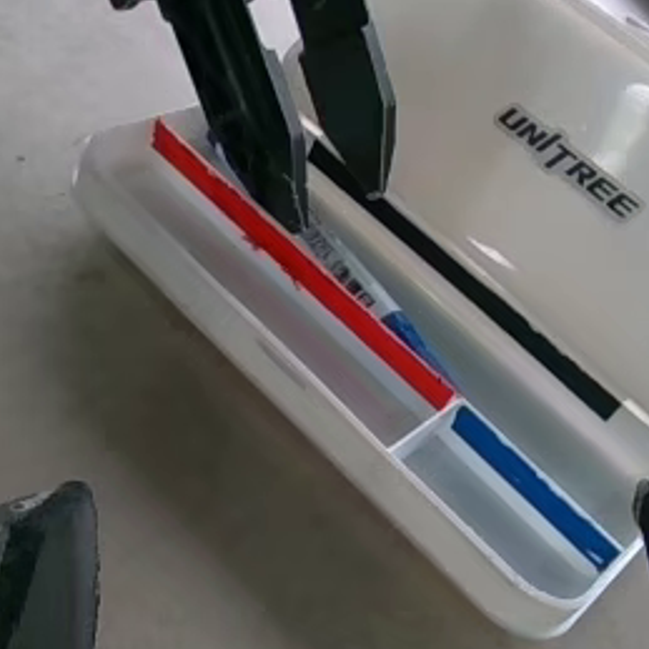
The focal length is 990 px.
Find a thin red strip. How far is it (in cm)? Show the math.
Location: (251, 221)
Edge pixels: (152, 129), (446, 402)
Size in the image = √((446 − 152)² + (402 − 129)²) = 401 px
Real size ≈ 12.2 cm
Distance from the camera = focal length × real size ÷ size in the image = 990 × 12.2 ÷ 401 = 30.1 cm
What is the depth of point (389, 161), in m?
0.303
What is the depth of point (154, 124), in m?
0.303
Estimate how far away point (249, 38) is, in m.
0.271
